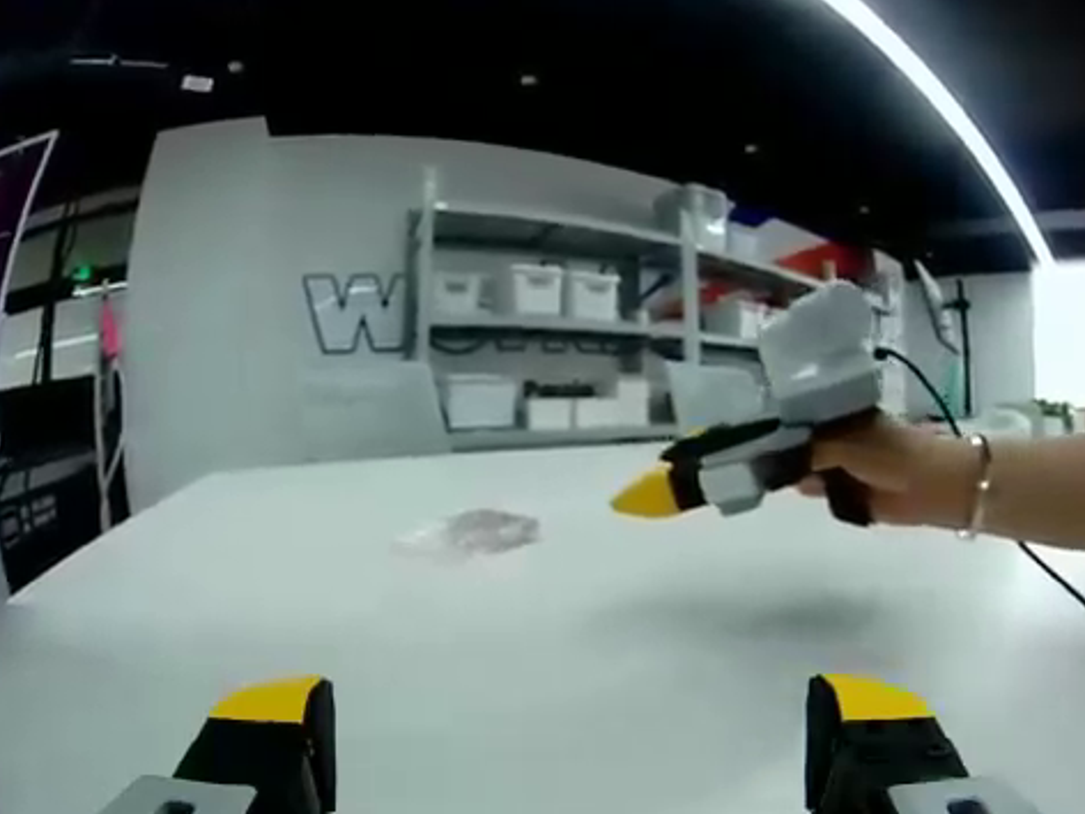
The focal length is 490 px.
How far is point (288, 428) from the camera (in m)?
2.46
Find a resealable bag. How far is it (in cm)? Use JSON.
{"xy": [472, 534], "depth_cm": 46.1}
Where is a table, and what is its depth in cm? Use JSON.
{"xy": [582, 677], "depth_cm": 23.2}
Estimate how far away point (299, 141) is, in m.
2.16
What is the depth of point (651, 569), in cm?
38.7
